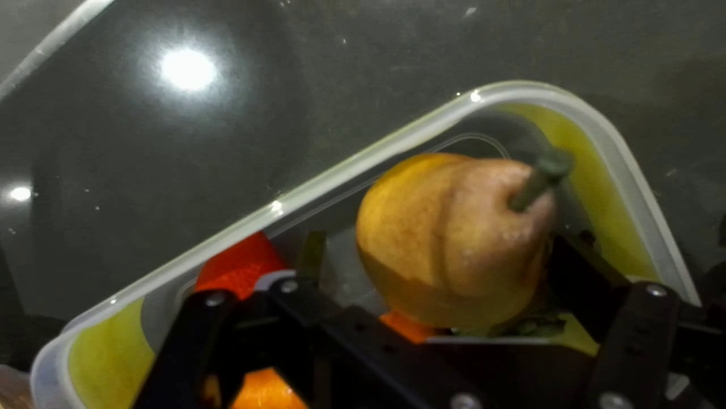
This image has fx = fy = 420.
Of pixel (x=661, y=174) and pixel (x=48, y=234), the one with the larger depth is pixel (x=48, y=234).
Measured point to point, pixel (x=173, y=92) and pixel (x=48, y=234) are 115 millimetres apart.
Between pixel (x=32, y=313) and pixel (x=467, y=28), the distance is 289 millimetres.
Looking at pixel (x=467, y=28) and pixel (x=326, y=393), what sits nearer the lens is pixel (x=326, y=393).
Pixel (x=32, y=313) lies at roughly 250 millimetres from the camera.
